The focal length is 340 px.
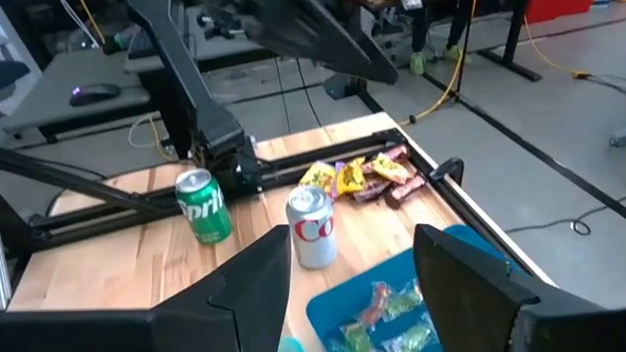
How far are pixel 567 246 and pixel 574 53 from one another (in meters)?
2.435

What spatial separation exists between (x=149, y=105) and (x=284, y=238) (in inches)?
39.88

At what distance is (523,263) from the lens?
0.470 metres

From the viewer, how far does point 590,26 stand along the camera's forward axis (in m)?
3.476

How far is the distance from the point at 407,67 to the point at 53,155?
2966mm

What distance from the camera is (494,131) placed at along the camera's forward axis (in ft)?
7.337

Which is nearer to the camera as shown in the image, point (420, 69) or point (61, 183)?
point (61, 183)

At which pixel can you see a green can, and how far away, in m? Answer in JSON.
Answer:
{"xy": [204, 205], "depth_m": 0.527}

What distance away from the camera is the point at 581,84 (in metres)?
2.619

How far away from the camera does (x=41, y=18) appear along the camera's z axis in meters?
2.971

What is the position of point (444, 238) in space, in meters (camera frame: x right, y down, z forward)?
(0.036, 0.017, 0.092)

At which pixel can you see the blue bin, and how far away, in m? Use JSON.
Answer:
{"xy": [397, 323], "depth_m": 0.432}

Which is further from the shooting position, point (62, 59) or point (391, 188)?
point (62, 59)

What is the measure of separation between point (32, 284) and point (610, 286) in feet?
6.037

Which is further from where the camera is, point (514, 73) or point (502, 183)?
point (514, 73)

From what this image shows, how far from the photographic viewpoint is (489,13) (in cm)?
354.5

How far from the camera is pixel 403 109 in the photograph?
256.8cm

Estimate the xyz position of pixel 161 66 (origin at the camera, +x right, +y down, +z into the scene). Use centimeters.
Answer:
(-39.8, -28.9, 91.7)

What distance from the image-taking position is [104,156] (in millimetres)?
2484
